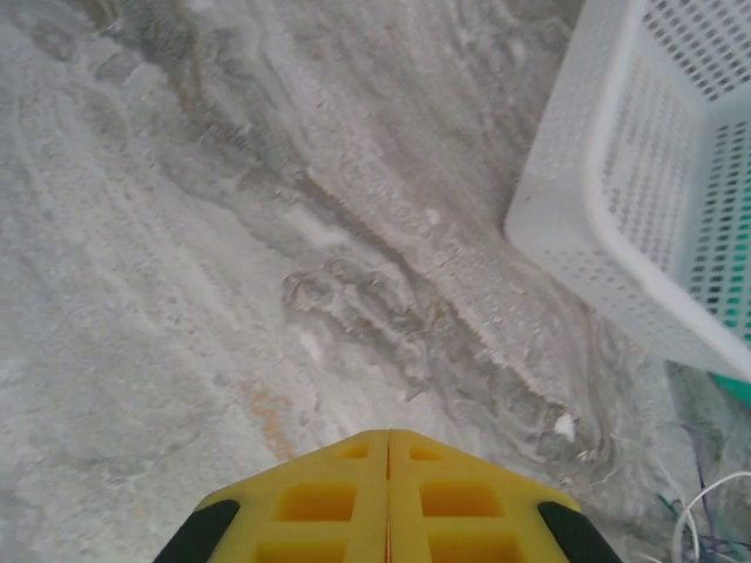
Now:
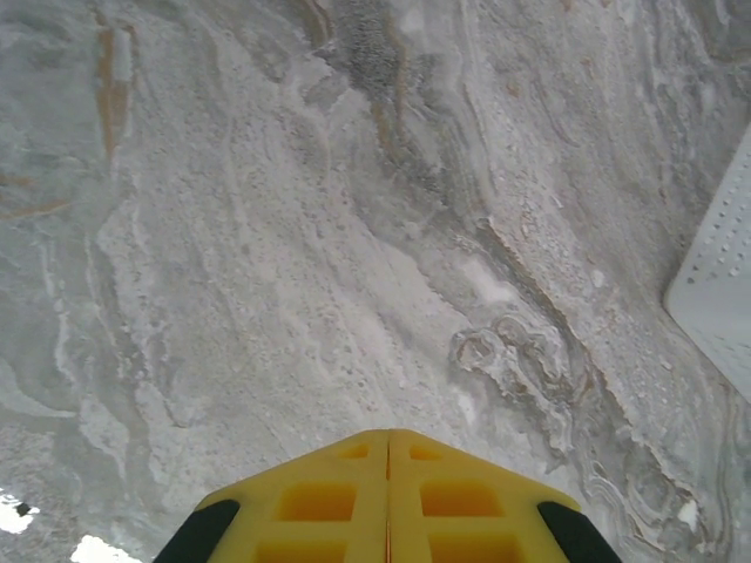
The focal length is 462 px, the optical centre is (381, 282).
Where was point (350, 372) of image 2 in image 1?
[178, 321]
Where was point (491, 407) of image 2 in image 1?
[336, 343]
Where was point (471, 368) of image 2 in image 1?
[308, 309]
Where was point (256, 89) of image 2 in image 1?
[41, 68]
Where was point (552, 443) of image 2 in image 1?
[408, 373]
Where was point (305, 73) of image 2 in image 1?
[93, 51]
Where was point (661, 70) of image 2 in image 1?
[466, 30]
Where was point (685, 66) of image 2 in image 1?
[491, 25]
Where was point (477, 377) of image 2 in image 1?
[316, 316]
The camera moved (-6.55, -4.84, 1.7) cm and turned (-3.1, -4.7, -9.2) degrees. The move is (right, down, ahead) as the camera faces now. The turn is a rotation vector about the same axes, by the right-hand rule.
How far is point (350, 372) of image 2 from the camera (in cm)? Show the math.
Match in image 1: (178, 321)
Lens distortion: small
Corrected for the turn = (178, 321) rotated by (3.1, 4.7, 9.2) degrees = (220, 266)
Disparity in x = 220 - 350 = -130 px
Pixels from centre = 220 - 381 = -161 px
Depth = (focal length * move right - pixels from centre * move ahead) / disparity = (462 * (-6.55) - (-161) * 1.7) / (-130) = (-3026.1 - (-273.7)) / (-130) = -2752.4 / (-130) = 21.2 cm
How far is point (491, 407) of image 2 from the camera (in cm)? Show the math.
Match in image 1: (336, 343)
Lens distortion: small
Corrected for the turn = (336, 343) rotated by (3.1, 4.7, 9.2) degrees = (367, 313)
Disparity in x = 367 - 491 = -124 px
Pixels from centre = 367 - 381 = -14 px
Depth = (focal length * move right - pixels from centre * move ahead) / disparity = (462 * (-6.55) - (-14) * 1.7) / (-124) = (-3026.1 - (-23.8)) / (-124) = -3002.3 / (-124) = 24.2 cm
